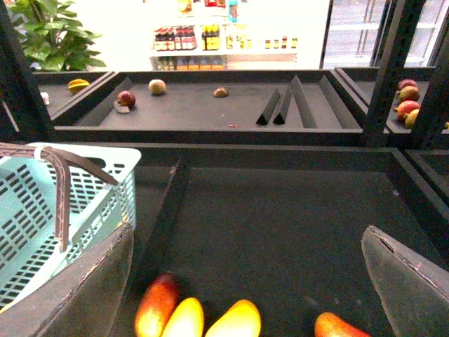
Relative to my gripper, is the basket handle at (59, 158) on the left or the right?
left
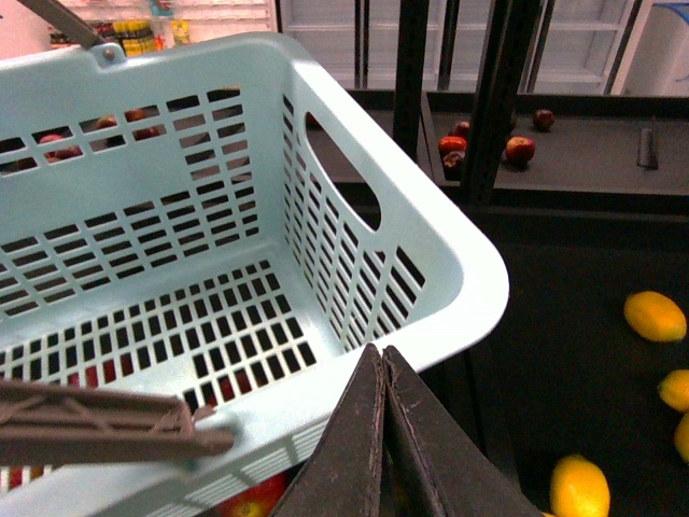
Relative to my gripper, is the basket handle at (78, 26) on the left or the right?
left
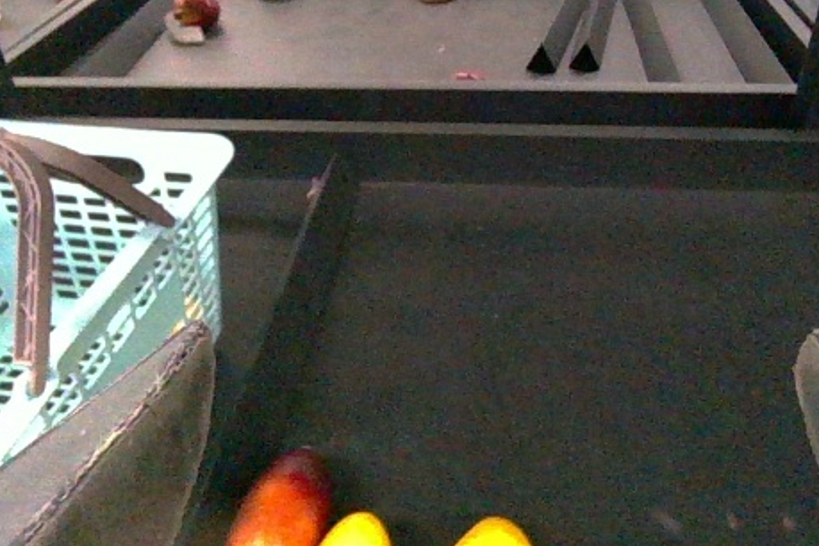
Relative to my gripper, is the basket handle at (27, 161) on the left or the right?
left
